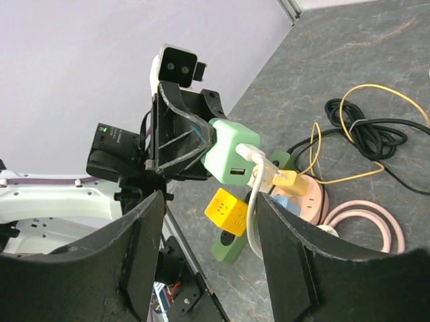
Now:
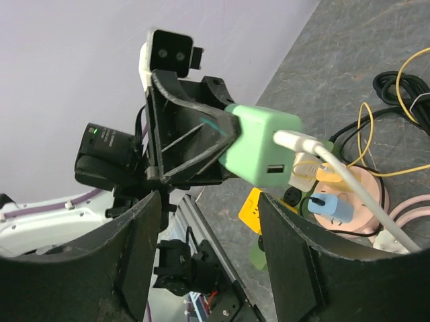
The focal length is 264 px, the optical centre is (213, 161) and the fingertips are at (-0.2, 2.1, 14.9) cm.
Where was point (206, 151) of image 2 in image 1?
[191, 152]
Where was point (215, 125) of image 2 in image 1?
[199, 133]
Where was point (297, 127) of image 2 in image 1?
[255, 141]
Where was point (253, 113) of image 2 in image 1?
[226, 127]
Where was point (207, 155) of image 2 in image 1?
[191, 155]
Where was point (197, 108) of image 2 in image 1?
[189, 117]
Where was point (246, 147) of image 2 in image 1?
[218, 152]
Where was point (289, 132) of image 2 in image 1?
[246, 146]
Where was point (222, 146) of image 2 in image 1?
[201, 150]
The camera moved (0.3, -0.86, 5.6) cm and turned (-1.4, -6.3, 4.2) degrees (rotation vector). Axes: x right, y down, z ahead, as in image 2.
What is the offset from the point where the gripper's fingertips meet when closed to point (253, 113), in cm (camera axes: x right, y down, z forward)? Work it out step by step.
Same point in image 1: (226, 127)
Lens distortion: small
With the camera's turn undone = (226, 127) rotated by (1.4, 6.3, -4.2) degrees = (253, 118)
Disparity in y = 118 - 113 = 5 px, too small to triangulate
Depth by eye: about 14.0 cm
Right of the camera = (x - centre x) * depth / focal length = (253 - 213) * 14.0 / 264 = 2.1 cm
Down from the camera = (y - centre y) * depth / focal length = (113 - 161) * 14.0 / 264 = -2.5 cm
From the fingertips = (right, down, depth) - fingertips = (2.1, -2.5, 14.0) - (-0.2, 2.1, 14.9) = (2.3, -4.6, -0.9) cm
If I closed now, would that point be between the fingertips? no
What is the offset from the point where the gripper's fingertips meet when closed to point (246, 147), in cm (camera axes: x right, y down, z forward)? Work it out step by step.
Same point in image 1: (218, 152)
Lens distortion: small
With the camera's turn undone = (218, 152) rotated by (1.4, 6.3, -4.2) degrees = (246, 144)
Disparity in y = 144 - 147 = -3 px, too small to triangulate
Depth by eye: about 14.3 cm
Right of the camera = (x - centre x) * depth / focal length = (246 - 213) * 14.3 / 264 = 1.8 cm
Down from the camera = (y - centre y) * depth / focal length = (147 - 161) * 14.3 / 264 = -0.8 cm
From the fingertips = (right, down, depth) - fingertips = (1.8, -0.8, 14.3) - (-0.2, 2.1, 14.9) = (2.0, -2.9, -0.6) cm
If I closed now, would that point be between the fingertips? no
